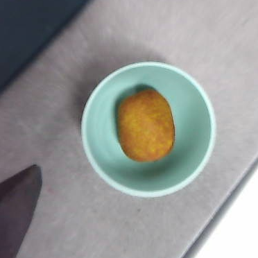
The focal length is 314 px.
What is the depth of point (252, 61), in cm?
36.2
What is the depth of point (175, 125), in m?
0.331
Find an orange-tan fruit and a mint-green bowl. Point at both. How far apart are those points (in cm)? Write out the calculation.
Orange-tan fruit: at (145, 124), depth ~ 29.8 cm
Mint-green bowl: at (99, 138), depth ~ 30.7 cm
Gap across the image ~ 4.7 cm
Depth gap = 30.7 - 29.8 = 0.9 cm
Total distance = sqrt(gap across the image**2 + depth gap**2) = sqrt(4.7**2 + 0.9**2) = 4.8 cm
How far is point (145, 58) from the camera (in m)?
0.351
